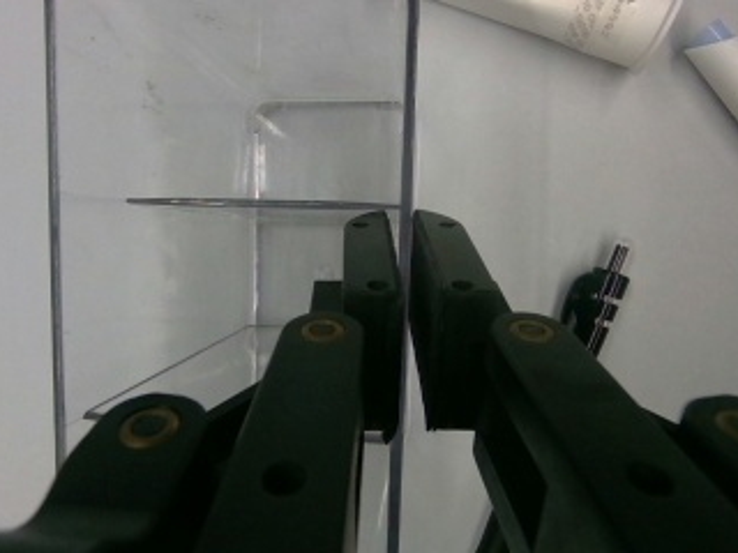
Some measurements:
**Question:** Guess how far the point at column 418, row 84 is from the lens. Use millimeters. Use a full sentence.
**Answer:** Along the camera's viewing axis, the point at column 418, row 84 is 174 mm out.

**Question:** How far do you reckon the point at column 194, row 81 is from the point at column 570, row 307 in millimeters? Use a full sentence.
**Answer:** The segment joining the point at column 194, row 81 and the point at column 570, row 307 has a length of 158 mm.

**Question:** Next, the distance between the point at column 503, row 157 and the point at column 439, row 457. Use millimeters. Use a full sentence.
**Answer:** Taking depth into account, the point at column 503, row 157 and the point at column 439, row 457 are 111 mm apart.

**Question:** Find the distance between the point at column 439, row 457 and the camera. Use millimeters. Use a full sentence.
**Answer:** The camera is separated from the point at column 439, row 457 by 186 mm.

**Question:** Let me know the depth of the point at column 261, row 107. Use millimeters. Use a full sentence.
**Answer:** The point at column 261, row 107 is at a depth of 184 mm.

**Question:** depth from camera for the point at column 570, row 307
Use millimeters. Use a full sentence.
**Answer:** Seen from the camera, the point at column 570, row 307 lies at a depth of 168 mm.

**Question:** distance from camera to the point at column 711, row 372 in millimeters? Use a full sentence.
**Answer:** Along the camera's viewing axis, the point at column 711, row 372 is 167 mm out.

